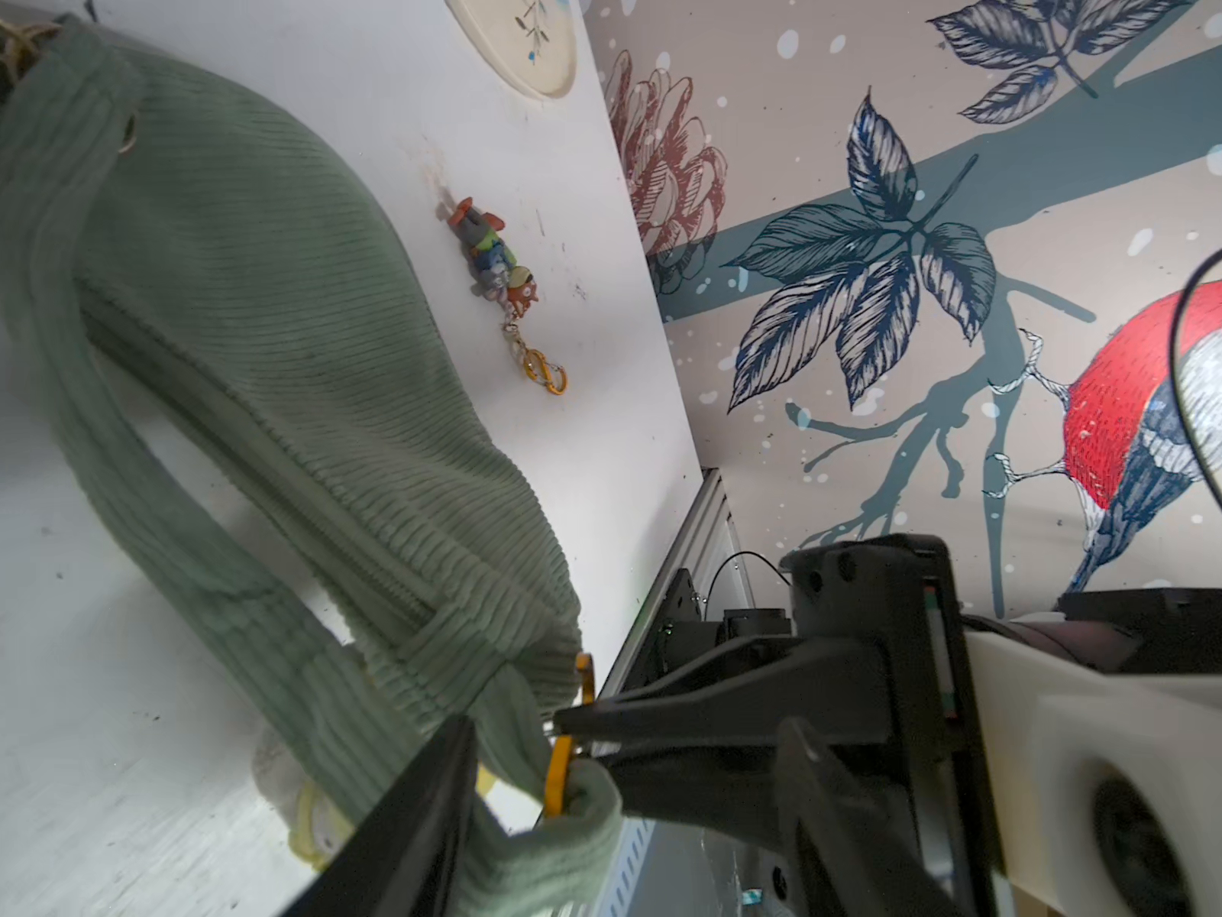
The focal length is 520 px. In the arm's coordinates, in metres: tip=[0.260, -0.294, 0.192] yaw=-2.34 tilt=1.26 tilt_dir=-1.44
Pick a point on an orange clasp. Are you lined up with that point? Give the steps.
Orange clasp: at (560, 774)
Spot straight below the gripper: (632, 739)
Offset right in the image ≈ 0.017 m, ignoring height (the point only appears left of the landing spot because of the viewpoint)
Offset up in the image ≈ -0.010 m
Image right, in the arm's axes = (cos(yaw), sin(yaw)) = (cos(-2.34), sin(-2.34)) = (-0.696, -0.718)
Image up, in the arm's axes = (-sin(yaw), cos(yaw)) = (0.718, -0.696)
Move = offset right × image right + offset up × image up = 0.017 × (-0.696, -0.718) + (-0.010) × (0.718, -0.696) = (-0.019, -0.005) m
Goal = tip + move = (0.260, -0.294) + (-0.019, -0.005) = (0.241, -0.299) m
Length of the move = √((-0.019)² + (-0.005)²) = 0.01965 m
Lined up (within 0.02 m)? 0.01965 < 0.02, so yes
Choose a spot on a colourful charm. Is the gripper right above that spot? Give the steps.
Colourful charm: at (495, 257)
Spot straight below the gripper: (632, 739)
Offset right in the image ≈ 0.109 m, ignoring height (the point only appears left of the landing spot because of the viewpoint)
Offset up in the image ≈ 0.249 m
Image right, in the arm's axes = (cos(yaw), sin(yaw)) = (cos(-2.34), sin(-2.34)) = (-0.696, -0.718)
Image up, in the arm's axes = (-sin(yaw), cos(yaw)) = (0.718, -0.696)
Move = offset right × image right + offset up × image up = 0.109 × (-0.696, -0.718) + 0.249 × (0.718, -0.696) = (0.103, -0.252) m
Goal = tip + move = (0.260, -0.294) + (0.103, -0.252) = (0.363, -0.546) m
Length of the move = √(0.103² + (-0.252)²) = 0.272 m
Lined up (within 0.02 m)? 0.272 ≥ 0.02, so no
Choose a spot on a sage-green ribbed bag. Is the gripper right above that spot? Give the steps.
Sage-green ribbed bag: at (264, 333)
Spot straight below the gripper: (632, 739)
Offset right in the image ≈ -0.011 m
Offset up in the image ≈ 0.123 m
Image right, in the arm's axes = (cos(yaw), sin(yaw)) = (cos(-2.34), sin(-2.34)) = (-0.696, -0.718)
Image up, in the arm's axes = (-sin(yaw), cos(yaw)) = (0.718, -0.696)
Move = offset right × image right + offset up × image up = -0.011 × (-0.696, -0.718) + 0.123 × (0.718, -0.696) = (0.096, -0.078) m
Goal = tip + move = (0.260, -0.294) + (0.096, -0.078) = (0.356, -0.372) m
Length of the move = √(0.096² + (-0.078)²) = 0.124 m
Lined up (within 0.02 m)? 0.124 ≥ 0.02, so no
